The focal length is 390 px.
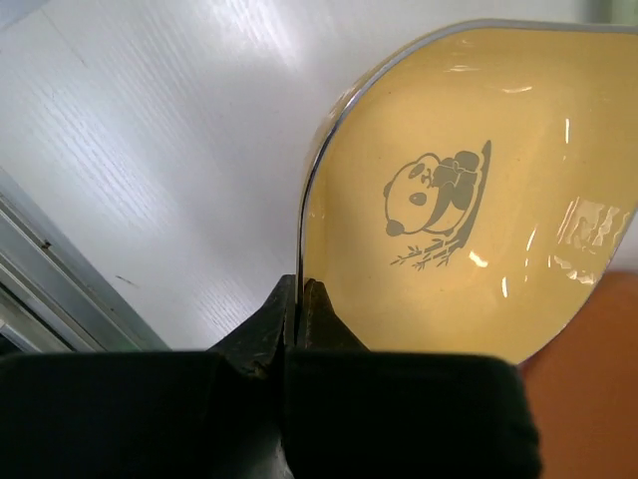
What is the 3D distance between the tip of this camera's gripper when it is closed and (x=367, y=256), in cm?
4.2

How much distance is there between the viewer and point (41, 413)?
3.1 cm

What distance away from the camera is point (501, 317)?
20.2 cm

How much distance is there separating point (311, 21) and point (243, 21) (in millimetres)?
40

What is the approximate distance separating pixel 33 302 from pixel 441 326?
0.911ft

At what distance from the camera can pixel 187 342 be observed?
0.306 m

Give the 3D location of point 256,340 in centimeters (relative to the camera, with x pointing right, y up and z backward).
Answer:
(-1.4, -2.1, -8.6)

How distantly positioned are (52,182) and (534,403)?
1.337 ft

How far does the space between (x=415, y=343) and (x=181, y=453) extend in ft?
0.573

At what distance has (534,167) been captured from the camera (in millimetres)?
184

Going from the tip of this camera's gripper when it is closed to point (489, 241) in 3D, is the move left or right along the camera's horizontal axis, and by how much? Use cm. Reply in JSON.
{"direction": "right", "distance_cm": 9.1}

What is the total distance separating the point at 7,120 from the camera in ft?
0.753

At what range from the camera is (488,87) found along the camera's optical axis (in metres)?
0.161

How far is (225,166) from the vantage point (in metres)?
0.259

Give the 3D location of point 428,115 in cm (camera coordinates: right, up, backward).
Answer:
(4.5, 5.2, -16.0)

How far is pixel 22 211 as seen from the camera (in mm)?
253

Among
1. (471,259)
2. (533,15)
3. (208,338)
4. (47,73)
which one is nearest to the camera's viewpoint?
(471,259)

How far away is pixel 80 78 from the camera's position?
227 millimetres

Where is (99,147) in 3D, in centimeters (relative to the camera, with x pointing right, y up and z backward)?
(-13.7, 6.0, -24.3)

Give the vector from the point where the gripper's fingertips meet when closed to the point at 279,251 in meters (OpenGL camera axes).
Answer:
(-0.023, 0.010, -0.140)

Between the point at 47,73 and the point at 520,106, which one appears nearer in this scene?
the point at 520,106

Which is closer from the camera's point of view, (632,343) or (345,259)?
(345,259)

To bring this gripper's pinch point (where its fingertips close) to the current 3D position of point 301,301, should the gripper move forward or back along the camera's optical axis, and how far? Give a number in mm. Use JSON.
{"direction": "back", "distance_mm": 34}

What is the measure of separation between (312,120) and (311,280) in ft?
0.497

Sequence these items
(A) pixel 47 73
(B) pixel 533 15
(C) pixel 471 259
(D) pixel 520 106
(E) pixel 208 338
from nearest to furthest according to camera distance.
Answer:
(D) pixel 520 106 → (C) pixel 471 259 → (A) pixel 47 73 → (B) pixel 533 15 → (E) pixel 208 338

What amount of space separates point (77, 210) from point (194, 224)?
75 mm

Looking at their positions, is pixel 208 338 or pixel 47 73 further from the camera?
pixel 208 338
